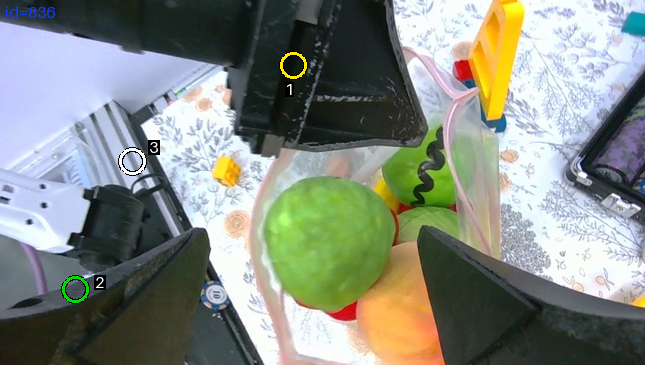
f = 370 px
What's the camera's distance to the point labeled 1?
5.1 inches
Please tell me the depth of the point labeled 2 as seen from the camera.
3.3 inches
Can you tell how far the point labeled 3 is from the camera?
22.6 inches
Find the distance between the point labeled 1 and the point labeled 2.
3.6 inches
